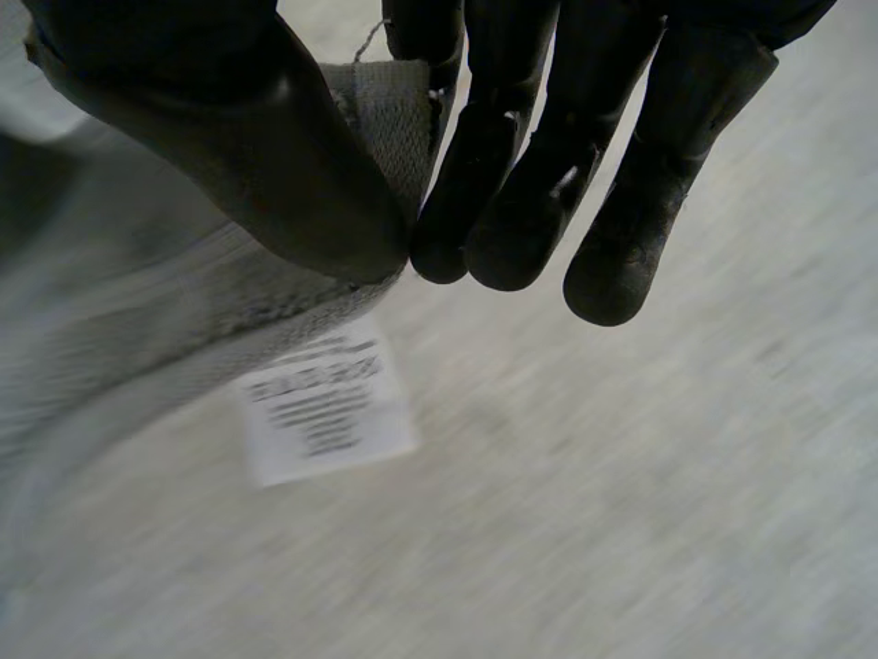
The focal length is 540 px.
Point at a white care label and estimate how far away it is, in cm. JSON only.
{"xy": [324, 405], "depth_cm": 51.7}
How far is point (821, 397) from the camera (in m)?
0.572
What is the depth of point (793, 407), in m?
0.565
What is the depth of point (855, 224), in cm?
65.0
